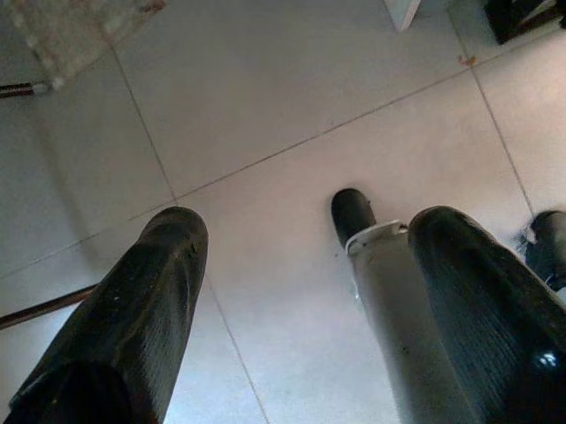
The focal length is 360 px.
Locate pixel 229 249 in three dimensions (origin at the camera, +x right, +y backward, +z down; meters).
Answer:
(-0.105, -0.666, 0.073)

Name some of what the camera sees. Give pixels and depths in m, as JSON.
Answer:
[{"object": "tiled floor", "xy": [293, 97], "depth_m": 0.626}]

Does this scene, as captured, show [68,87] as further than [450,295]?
Yes

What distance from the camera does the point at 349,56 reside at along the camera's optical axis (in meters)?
0.61

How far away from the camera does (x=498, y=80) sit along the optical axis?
578 mm

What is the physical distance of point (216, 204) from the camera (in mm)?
662

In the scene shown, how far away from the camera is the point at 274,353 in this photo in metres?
0.67

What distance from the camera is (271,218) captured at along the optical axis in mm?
649

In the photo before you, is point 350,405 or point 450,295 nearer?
point 450,295

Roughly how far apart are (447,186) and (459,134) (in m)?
0.09

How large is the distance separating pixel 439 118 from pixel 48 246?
30.86 inches

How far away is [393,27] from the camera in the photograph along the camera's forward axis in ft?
1.94

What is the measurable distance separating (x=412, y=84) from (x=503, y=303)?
1.984ft

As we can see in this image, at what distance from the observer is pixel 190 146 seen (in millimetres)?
661

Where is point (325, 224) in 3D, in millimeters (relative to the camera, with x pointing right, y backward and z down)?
(69, -635, 25)

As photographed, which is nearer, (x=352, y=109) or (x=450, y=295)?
(x=450, y=295)

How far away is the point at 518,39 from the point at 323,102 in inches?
12.73

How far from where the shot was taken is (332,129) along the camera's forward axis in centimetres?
62.0
